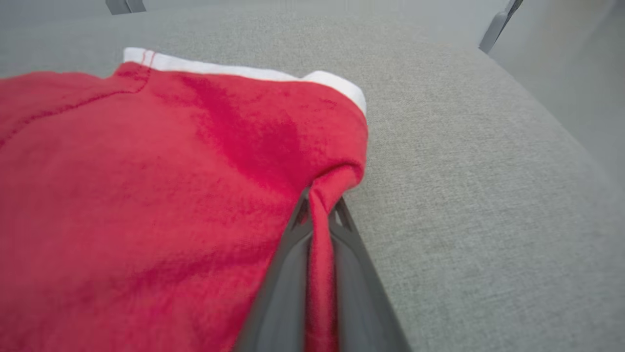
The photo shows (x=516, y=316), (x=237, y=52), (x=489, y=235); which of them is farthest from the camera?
(x=237, y=52)

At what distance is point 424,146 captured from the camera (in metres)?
0.160

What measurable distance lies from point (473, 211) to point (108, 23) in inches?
14.71

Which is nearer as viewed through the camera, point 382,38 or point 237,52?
point 237,52

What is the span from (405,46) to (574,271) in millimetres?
226

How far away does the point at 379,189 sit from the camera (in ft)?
0.454

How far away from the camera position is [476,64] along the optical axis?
233 mm

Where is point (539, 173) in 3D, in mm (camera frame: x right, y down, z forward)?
(143, -1, 146)

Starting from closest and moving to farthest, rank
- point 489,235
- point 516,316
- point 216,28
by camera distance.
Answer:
point 516,316, point 489,235, point 216,28

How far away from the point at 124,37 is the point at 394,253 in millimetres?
297

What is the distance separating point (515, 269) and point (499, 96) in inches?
6.01

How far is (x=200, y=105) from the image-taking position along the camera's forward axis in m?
0.144

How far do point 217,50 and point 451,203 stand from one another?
0.221 m

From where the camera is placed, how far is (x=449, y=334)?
0.321 feet

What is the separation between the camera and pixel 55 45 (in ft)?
0.702

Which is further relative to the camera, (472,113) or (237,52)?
(237,52)

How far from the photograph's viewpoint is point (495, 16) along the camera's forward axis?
68.8cm

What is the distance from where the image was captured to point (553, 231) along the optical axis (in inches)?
4.88

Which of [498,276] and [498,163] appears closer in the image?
[498,276]

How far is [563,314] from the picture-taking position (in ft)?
0.334

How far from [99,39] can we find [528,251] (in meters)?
0.367

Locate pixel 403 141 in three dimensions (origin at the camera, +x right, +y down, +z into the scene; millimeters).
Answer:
(61, -23, 161)

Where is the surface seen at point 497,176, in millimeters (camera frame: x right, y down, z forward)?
(113, 1, 145)
